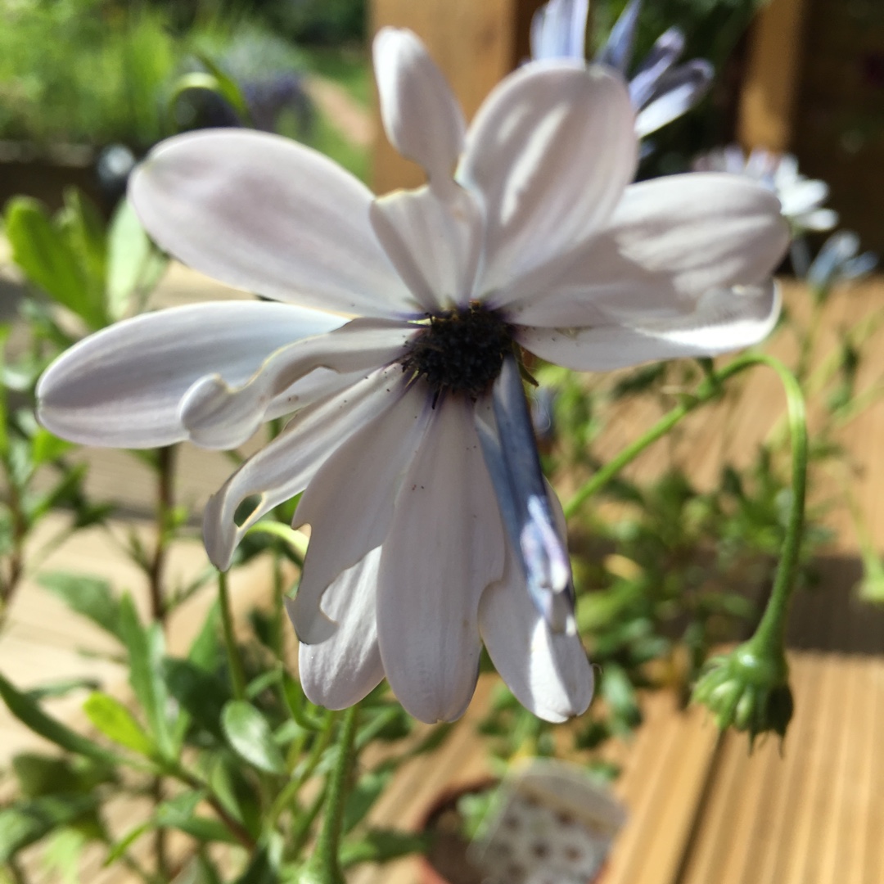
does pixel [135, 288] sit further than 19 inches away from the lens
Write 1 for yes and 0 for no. 0
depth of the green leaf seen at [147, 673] 7.1 inches
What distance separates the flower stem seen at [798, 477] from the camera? 5.1 inches
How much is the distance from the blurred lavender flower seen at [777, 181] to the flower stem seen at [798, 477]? 7.3 inches
